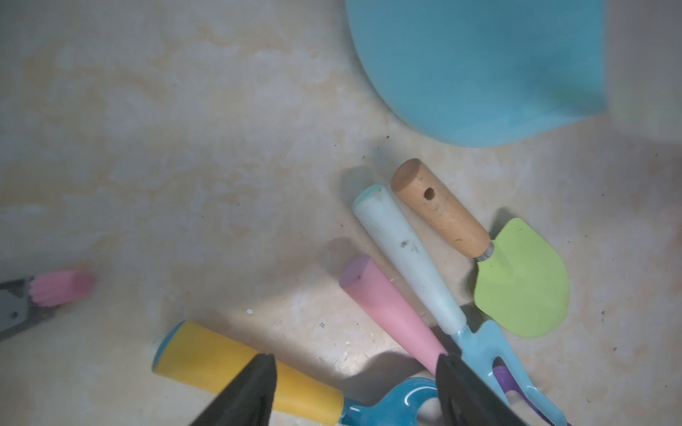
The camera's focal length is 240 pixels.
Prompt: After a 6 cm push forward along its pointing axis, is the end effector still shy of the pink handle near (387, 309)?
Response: Nope

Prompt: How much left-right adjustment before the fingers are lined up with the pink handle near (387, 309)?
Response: Best guess: 2.2 cm right.

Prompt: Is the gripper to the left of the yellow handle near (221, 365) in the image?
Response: Nope

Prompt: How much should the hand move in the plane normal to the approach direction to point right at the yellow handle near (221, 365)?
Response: It's 6.5 cm left and 2.5 cm down.

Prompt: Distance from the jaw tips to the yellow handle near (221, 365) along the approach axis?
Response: Around 1.5 cm forward.

